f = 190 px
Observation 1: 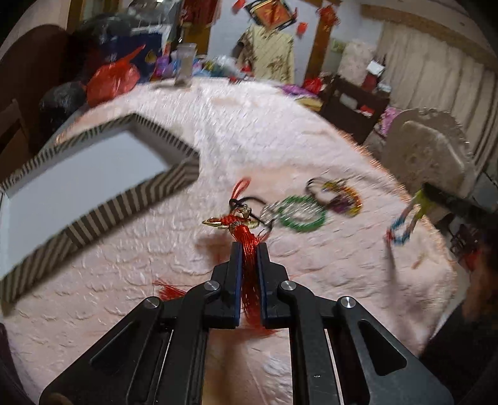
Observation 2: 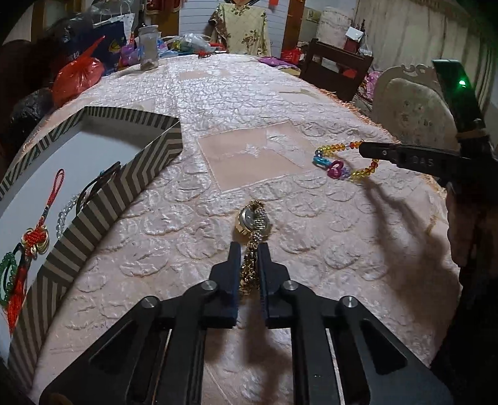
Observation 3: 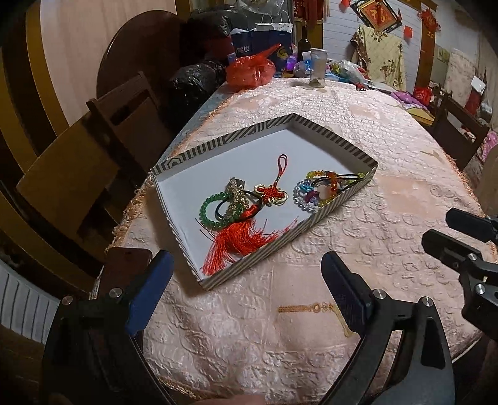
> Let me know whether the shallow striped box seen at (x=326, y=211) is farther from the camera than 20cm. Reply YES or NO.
YES.
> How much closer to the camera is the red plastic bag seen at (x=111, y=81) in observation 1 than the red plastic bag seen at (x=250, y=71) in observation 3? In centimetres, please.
19.0cm.
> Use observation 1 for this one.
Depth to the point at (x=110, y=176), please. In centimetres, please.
Approximately 22.5cm.
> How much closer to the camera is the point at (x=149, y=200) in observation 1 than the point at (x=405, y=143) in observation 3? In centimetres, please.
18.9cm.
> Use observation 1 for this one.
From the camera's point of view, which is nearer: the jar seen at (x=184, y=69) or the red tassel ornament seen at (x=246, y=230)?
The red tassel ornament.
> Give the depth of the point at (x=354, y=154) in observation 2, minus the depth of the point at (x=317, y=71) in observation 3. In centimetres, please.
-41.3cm.
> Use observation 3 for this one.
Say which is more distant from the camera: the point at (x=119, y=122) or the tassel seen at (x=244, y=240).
The point at (x=119, y=122).
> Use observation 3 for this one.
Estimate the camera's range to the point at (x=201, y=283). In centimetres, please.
Approximately 18.0cm.
